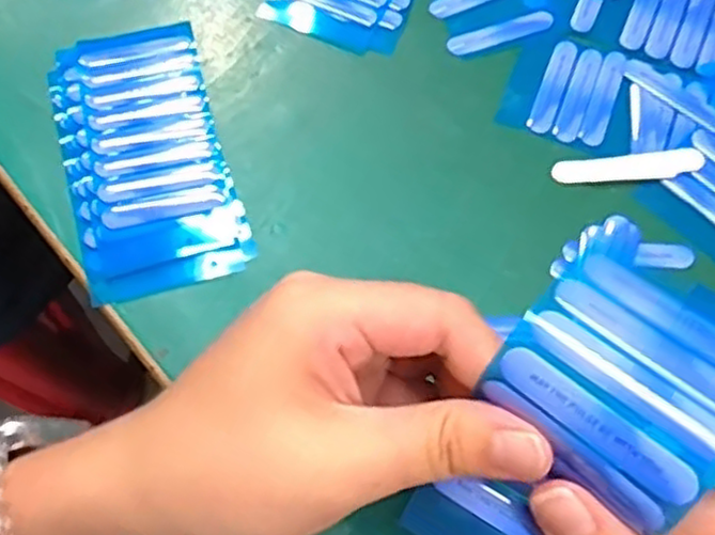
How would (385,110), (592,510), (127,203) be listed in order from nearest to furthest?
(592,510)
(127,203)
(385,110)

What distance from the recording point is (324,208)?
12.60 inches

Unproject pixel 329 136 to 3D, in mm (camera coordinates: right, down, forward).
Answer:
(-14, -60, 333)

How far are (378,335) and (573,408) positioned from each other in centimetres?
5.1

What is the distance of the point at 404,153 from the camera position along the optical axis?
331 millimetres

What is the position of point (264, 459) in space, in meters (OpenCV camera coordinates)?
(-0.025, 0.050, 0.192)

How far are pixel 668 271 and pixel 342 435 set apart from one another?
0.599ft

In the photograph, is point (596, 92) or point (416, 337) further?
point (596, 92)

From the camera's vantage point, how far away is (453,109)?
339mm

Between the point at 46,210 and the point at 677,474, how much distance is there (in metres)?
0.253

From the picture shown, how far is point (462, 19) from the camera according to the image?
1.169 ft

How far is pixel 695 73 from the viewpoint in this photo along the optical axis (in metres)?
0.351

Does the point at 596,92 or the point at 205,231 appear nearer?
the point at 205,231

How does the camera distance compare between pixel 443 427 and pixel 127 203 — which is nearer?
pixel 443 427

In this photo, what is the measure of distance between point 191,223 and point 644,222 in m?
0.190

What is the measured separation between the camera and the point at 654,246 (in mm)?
320

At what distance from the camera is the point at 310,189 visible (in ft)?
1.057

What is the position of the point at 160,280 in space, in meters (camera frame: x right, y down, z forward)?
(-0.083, 0.005, 0.301)

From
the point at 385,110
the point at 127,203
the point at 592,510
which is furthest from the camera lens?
the point at 385,110

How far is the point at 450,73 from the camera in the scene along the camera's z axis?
1.136ft

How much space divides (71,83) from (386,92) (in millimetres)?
145

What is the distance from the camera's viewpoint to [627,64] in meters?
0.351

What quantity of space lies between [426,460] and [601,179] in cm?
17.9
